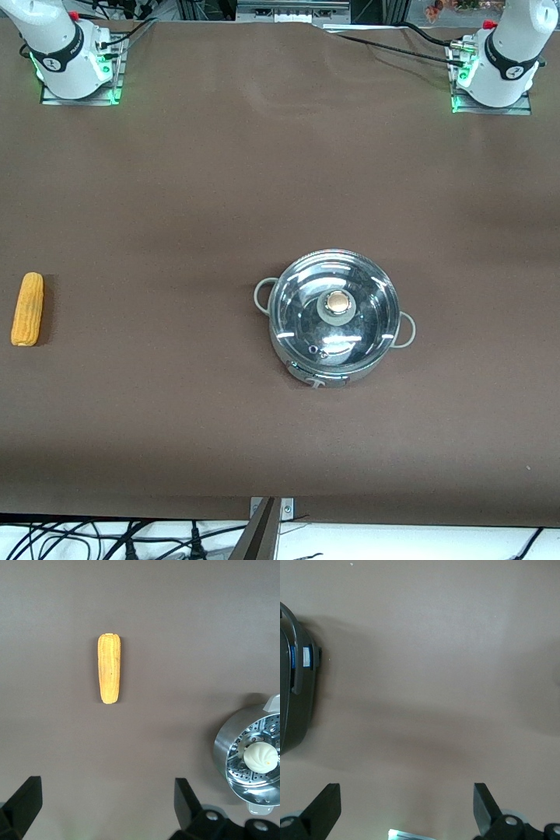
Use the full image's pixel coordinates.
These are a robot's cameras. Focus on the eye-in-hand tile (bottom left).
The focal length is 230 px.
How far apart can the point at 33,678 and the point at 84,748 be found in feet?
0.706

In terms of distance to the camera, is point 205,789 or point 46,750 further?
point 205,789

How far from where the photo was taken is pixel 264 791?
2.015 feet

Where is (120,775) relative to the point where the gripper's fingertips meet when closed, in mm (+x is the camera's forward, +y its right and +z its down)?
(442, -30, 143)

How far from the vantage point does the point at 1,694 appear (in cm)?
52.7

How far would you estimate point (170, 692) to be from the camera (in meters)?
0.558

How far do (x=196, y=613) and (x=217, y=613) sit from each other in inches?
1.93

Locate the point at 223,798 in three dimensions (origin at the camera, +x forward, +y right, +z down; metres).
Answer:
(0.645, 0.232, 0.276)

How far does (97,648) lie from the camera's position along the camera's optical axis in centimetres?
52.0

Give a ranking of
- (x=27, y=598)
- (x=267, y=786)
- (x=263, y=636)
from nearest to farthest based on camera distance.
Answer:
(x=27, y=598), (x=263, y=636), (x=267, y=786)

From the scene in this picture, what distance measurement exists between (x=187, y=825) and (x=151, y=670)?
44.5 cm

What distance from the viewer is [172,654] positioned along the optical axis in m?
0.536

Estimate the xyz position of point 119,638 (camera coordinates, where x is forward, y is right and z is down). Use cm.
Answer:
(49.1, -4.6, -13.4)

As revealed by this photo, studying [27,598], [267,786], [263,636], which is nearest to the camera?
[27,598]

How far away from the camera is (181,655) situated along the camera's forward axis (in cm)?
53.9

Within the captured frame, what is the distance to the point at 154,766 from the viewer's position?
23.82 inches

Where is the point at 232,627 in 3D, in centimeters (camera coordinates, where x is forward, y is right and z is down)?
(53.2, 21.2, -16.6)

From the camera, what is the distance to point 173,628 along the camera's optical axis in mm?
522

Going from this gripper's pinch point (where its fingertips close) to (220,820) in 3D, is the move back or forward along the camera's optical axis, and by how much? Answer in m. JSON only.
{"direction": "back", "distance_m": 0.060}

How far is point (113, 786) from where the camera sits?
2.001 feet

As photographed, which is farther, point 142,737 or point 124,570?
point 142,737

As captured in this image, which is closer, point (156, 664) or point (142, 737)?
point (156, 664)

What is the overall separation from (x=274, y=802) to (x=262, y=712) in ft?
0.787

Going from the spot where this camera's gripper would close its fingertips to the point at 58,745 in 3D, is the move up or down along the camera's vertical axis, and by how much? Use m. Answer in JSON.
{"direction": "down", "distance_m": 0.057}

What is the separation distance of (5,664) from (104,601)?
272mm

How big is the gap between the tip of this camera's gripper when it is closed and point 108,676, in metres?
0.354

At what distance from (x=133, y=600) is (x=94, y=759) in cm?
40.2
